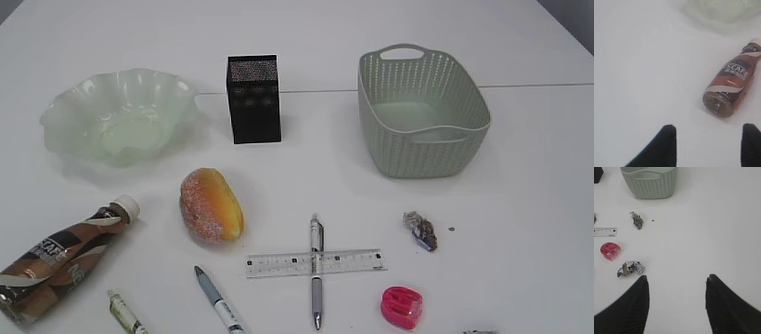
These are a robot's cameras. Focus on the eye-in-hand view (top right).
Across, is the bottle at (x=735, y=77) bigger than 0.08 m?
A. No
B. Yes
A. No

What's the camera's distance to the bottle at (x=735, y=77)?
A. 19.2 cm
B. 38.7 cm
B. 38.7 cm

